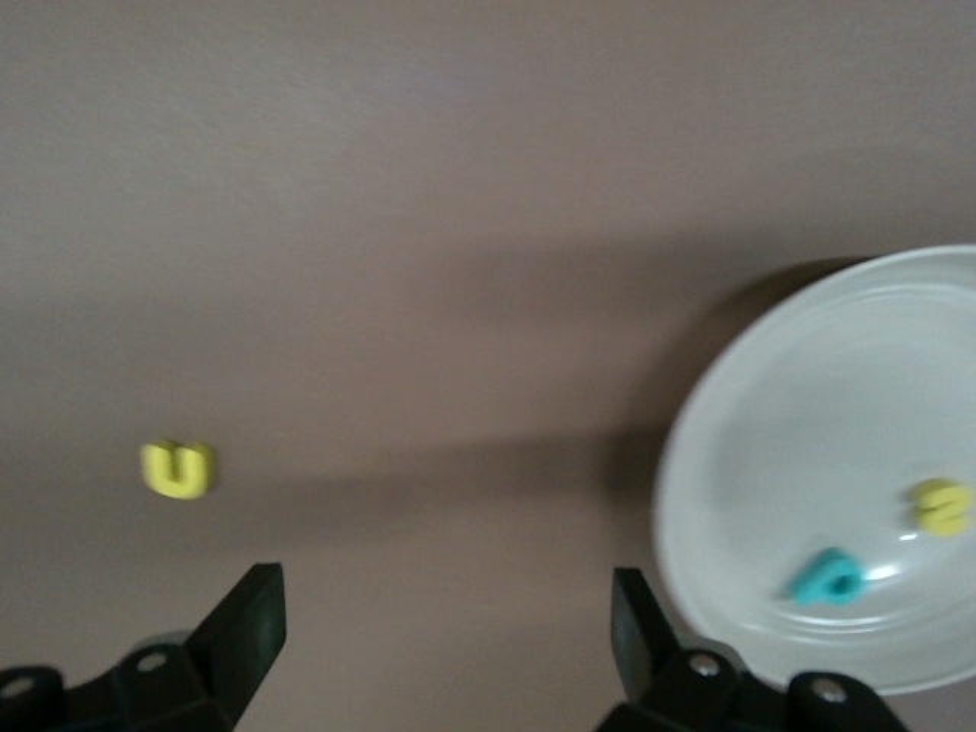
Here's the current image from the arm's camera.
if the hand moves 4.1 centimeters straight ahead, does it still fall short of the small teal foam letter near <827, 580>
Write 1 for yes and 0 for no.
1
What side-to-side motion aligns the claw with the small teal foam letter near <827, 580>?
Right: 16.3 centimeters.
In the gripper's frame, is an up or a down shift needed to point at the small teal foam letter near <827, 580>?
Down.
